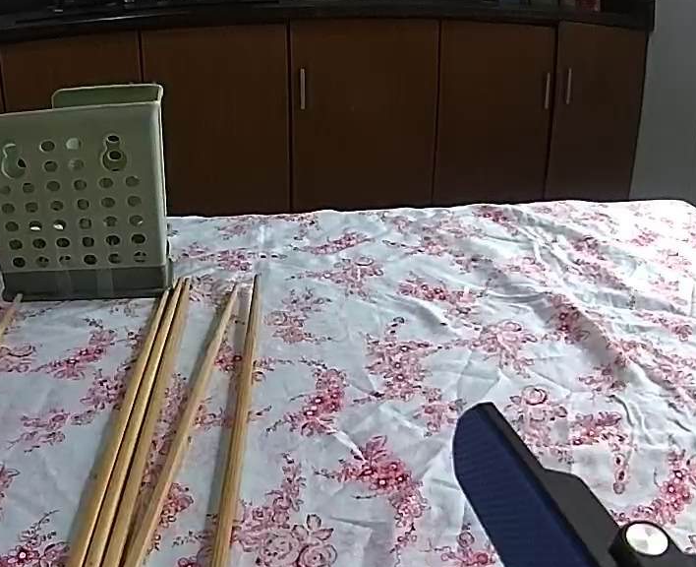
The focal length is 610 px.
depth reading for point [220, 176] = 5.1 feet
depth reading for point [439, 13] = 4.8 feet
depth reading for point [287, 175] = 5.2 feet
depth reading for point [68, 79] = 4.3 feet
